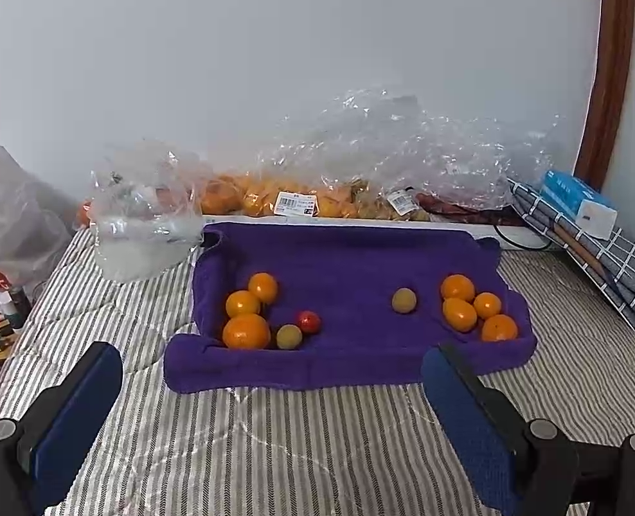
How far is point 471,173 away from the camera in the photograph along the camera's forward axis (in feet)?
1.959

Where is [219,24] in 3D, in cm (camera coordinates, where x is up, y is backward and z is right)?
(34.3, -49.6, -13.7)

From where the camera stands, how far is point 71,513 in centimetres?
20.7

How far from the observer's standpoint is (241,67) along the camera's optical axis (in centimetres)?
53.8

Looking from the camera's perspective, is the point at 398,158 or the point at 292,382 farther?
the point at 398,158

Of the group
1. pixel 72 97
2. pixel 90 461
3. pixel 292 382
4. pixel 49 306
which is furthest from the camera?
pixel 72 97

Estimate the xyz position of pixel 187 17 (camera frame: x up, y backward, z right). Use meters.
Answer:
(0.353, -0.480, -0.183)

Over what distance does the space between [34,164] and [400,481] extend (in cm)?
71.5

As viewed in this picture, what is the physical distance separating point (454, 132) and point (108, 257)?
1.752 feet

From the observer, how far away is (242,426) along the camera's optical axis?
30.5 cm

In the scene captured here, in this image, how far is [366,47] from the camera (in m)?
0.549

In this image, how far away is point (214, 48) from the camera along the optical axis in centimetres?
51.5

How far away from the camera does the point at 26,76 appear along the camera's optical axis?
1.528 ft

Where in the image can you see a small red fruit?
[308, 322]

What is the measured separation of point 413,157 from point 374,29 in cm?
21.2

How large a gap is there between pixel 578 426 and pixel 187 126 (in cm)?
65.8

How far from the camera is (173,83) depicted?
0.532 meters

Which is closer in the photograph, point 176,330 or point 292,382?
point 292,382
